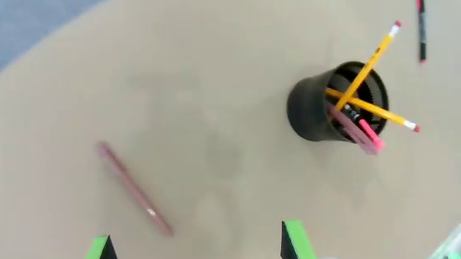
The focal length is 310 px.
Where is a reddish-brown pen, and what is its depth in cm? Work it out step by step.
Position in the image: (138, 194)
Endpoints: (100, 143), (168, 234)
Size in pixels = √((168 - 100)² + (234 - 143)²) = 114 px
True size ≈ 13.8 cm
Distance from the camera = focal length · true size / size in pixels = 310 · 13.8 / 114 = 37.5 cm
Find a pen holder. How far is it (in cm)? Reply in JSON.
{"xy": [310, 120], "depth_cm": 31.6}
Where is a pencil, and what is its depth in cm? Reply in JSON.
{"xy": [347, 93], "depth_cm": 28.4}
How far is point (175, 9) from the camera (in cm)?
35.2
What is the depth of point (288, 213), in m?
0.375
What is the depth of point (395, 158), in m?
0.385
